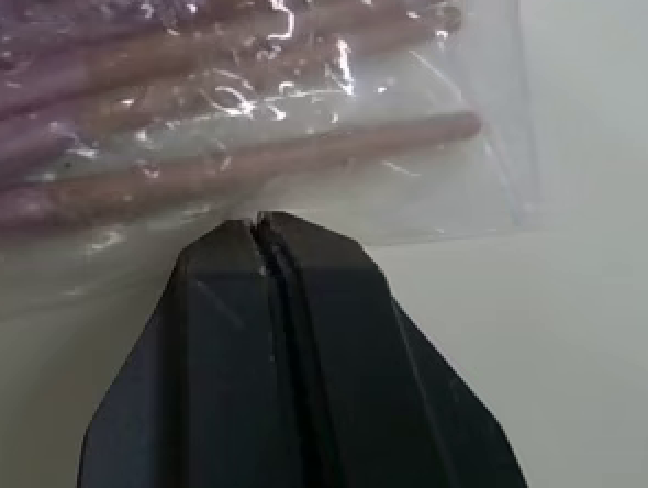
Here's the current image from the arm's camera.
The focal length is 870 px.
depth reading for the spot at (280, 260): 85 mm
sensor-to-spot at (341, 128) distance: 106 mm
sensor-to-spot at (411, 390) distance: 68 mm
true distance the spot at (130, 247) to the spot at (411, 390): 36 mm
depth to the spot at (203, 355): 68 mm
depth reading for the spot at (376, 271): 81 mm
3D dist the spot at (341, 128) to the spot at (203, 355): 46 mm
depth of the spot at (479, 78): 125 mm
